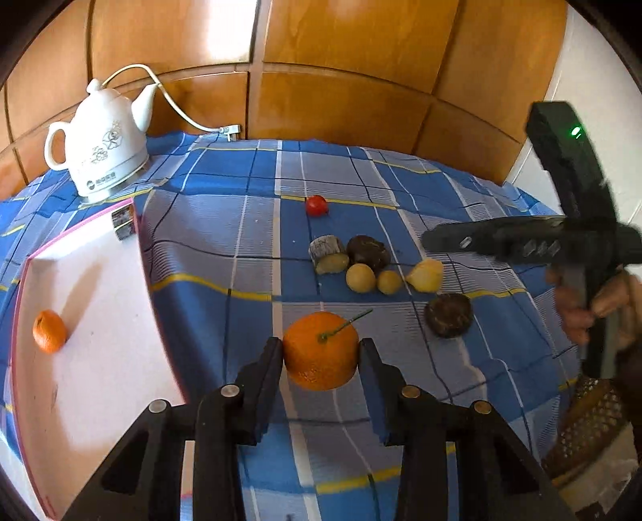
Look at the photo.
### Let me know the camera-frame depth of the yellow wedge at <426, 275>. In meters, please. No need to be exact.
Approx. 0.23 meters.

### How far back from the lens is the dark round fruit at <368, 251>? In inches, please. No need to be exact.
Approx. 9 inches.

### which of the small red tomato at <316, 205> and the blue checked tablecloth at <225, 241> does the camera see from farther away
The small red tomato.

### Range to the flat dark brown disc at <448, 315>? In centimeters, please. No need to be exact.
Approx. 20 centimeters.

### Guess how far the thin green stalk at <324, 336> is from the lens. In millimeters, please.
Approx. 107 millimeters.

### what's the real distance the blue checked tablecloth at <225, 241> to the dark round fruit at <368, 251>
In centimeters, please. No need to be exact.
Approx. 14 centimeters.

